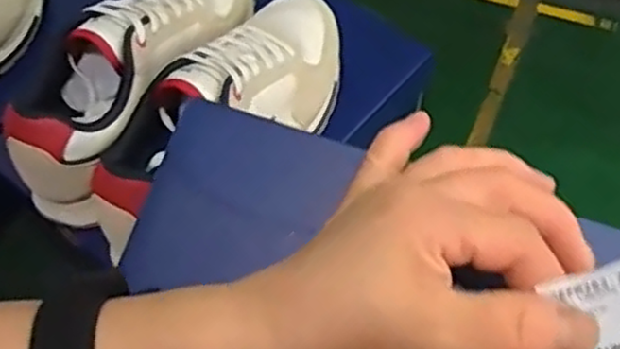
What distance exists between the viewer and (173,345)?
225 mm

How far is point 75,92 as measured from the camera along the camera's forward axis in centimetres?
56.4

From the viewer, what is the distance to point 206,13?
59.2 cm

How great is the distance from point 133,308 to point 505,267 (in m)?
0.124

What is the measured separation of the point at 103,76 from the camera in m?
0.540

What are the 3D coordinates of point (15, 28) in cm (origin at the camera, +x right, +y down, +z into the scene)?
(-26.7, -13.2, 64.3)

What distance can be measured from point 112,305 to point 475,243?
123 millimetres

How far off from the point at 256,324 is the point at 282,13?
427 millimetres

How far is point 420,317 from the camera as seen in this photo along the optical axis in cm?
21.8

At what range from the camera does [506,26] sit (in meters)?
0.847

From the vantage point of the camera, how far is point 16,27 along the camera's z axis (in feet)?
2.114

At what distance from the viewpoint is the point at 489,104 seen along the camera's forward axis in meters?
0.784

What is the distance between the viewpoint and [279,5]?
2.032 ft

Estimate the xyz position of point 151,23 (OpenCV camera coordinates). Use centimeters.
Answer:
(-12.1, -11.4, 54.2)

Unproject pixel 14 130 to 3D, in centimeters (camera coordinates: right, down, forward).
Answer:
(-20.3, -3.0, 48.4)
